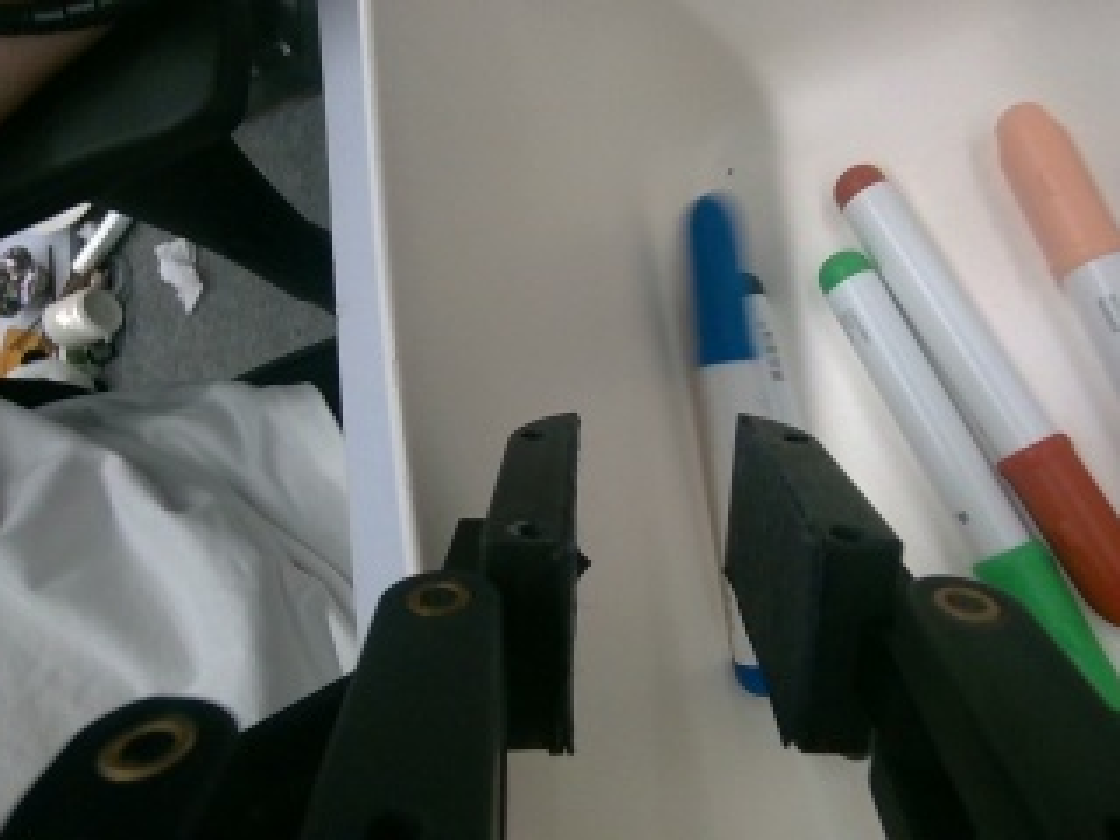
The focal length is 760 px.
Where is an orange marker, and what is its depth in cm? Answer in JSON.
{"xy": [1030, 453], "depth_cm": 18.1}
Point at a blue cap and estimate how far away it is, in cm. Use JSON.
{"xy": [722, 327], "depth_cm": 21.3}
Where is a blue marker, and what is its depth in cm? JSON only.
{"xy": [733, 393], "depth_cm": 21.0}
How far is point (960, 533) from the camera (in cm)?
19.2
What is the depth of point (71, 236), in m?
1.370
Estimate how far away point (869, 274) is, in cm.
20.4
